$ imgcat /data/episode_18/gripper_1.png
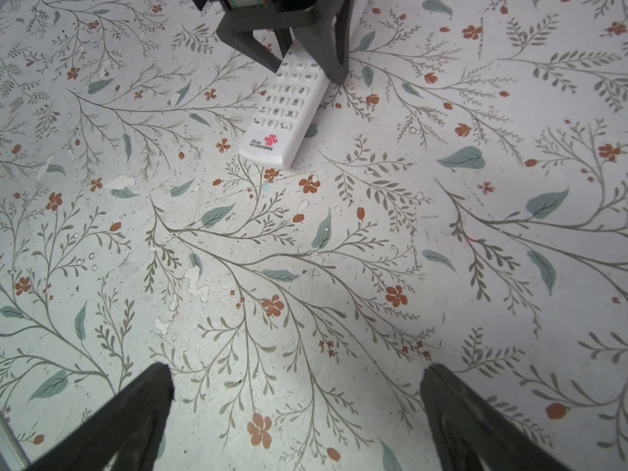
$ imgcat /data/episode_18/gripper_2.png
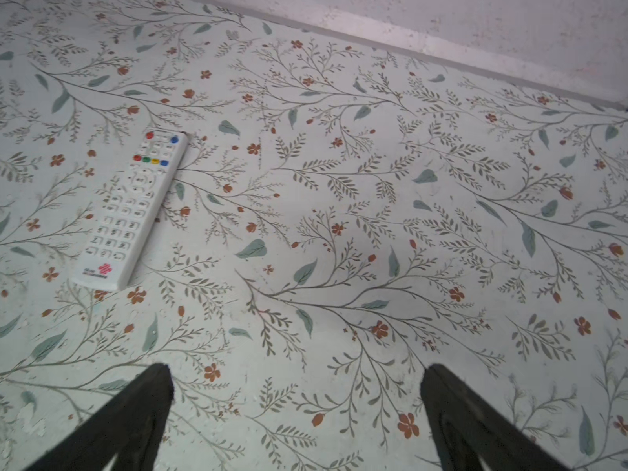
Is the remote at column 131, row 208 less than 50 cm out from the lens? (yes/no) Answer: yes
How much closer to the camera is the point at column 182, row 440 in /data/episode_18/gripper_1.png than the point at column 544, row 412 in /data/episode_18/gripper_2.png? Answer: 8.0 cm
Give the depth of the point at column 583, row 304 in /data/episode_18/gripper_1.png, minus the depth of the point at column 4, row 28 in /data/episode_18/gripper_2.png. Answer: -18.5 cm
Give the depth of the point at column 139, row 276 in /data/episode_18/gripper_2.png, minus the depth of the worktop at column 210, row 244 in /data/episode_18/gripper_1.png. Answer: 4.9 cm
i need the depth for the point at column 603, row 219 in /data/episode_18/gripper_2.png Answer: 33.6 cm
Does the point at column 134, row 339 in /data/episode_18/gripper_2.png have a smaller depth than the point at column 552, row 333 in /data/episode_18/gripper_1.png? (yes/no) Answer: no
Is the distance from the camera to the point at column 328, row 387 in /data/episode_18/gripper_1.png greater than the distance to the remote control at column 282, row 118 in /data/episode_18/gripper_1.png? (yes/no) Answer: no
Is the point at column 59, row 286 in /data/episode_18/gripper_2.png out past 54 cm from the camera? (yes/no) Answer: no
